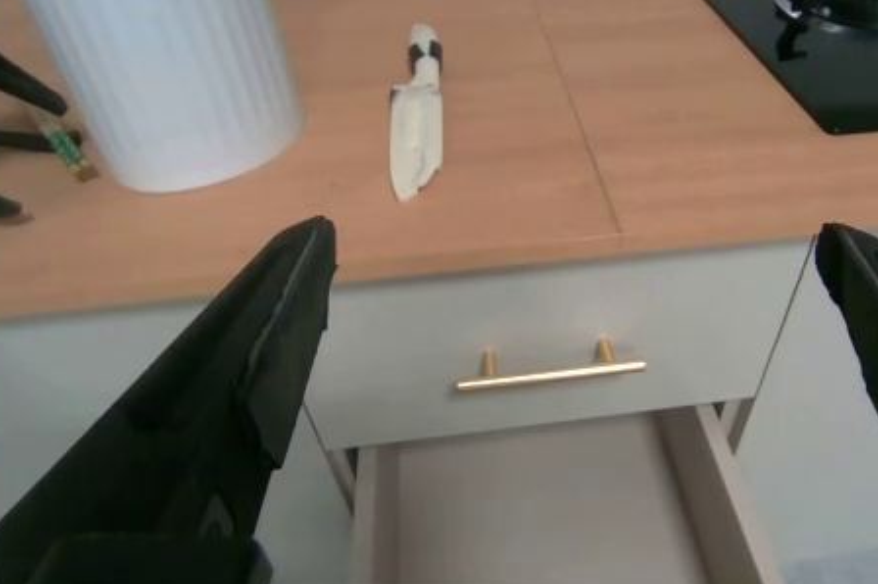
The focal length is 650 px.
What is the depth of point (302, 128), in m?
0.443
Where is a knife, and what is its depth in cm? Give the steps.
Location: (412, 98)
Edges: (390, 112), (441, 112)
Apparent size = 441 - 390 = 51 px
Physical size ≈ 3.5 cm
Depth = focal length · physical size / apparent size = 650 · 3.5 / 51 = 44.6 cm
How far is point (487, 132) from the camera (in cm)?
44.0
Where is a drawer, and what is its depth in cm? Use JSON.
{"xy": [586, 508], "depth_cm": 58.4}
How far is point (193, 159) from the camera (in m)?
0.388
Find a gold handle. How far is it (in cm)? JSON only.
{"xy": [608, 365], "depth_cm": 42.5}
